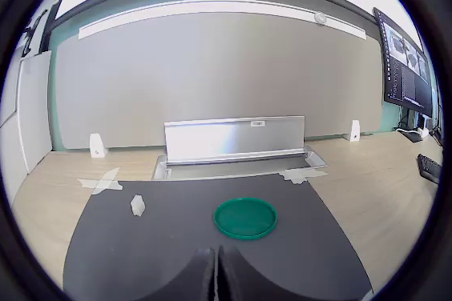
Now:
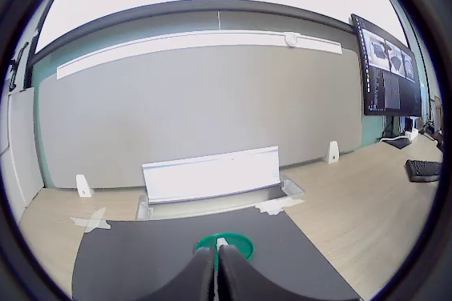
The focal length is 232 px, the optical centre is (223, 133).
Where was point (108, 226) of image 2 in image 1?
[120, 187]
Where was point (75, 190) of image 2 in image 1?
[88, 150]
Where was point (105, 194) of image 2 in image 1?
[120, 153]
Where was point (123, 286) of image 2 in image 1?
[127, 257]
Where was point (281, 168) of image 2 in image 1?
[306, 139]
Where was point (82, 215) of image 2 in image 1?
[92, 176]
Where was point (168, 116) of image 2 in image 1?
[197, 75]
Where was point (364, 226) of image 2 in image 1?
[380, 208]
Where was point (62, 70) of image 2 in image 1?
[85, 30]
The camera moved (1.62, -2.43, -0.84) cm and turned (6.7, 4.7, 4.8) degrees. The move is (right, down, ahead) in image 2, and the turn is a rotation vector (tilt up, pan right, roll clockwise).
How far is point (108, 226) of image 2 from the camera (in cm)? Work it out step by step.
Same point in image 1: (120, 187)
Lens distortion: too large to triangulate
Estimated depth ~ 33.9 cm
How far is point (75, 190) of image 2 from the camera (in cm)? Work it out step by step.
Same point in image 1: (88, 150)
Lens distortion: too large to triangulate
Estimated depth ~ 47.4 cm
